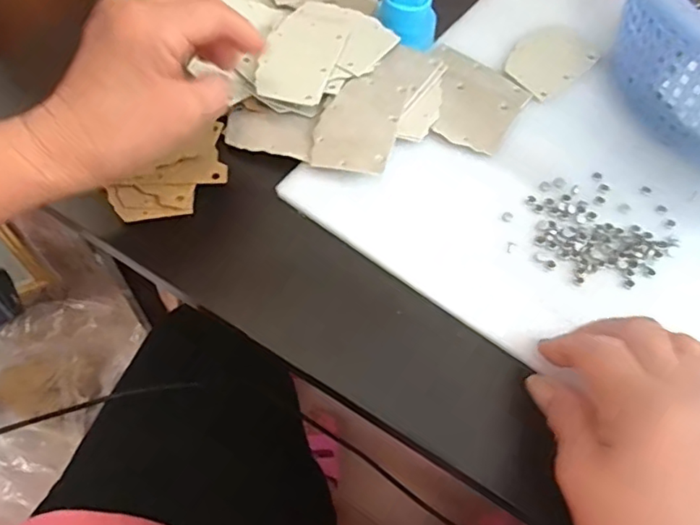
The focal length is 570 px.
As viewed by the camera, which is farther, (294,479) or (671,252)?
(294,479)

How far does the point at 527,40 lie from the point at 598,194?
15.3 centimetres

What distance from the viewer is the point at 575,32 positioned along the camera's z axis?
1.572 feet

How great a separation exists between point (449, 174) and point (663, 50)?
0.16 m

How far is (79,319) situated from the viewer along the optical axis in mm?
1089

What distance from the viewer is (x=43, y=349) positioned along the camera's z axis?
1.06 m

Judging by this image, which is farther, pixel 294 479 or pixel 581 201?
pixel 294 479

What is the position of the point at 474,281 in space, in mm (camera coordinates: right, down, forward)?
(76, 12, 349)

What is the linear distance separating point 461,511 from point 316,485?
31.6cm

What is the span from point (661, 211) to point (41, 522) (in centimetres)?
50.6

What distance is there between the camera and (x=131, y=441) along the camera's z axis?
54.3 centimetres

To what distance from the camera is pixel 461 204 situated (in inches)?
14.78

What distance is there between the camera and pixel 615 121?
1.382ft

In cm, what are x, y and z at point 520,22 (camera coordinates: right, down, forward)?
(14.6, -20.5, 48.6)

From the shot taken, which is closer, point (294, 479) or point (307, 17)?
point (307, 17)

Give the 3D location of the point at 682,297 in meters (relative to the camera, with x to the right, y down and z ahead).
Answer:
(0.205, 0.022, 0.350)

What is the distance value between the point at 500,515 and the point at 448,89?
728 mm

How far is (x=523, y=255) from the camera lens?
358 millimetres

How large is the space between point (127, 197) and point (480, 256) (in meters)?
0.23

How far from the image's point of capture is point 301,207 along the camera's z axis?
1.218 ft

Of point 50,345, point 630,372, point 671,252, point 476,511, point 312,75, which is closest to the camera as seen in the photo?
point 630,372

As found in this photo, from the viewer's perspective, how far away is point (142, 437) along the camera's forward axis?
548 mm

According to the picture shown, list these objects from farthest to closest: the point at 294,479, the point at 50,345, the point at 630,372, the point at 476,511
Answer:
1. the point at 50,345
2. the point at 476,511
3. the point at 294,479
4. the point at 630,372
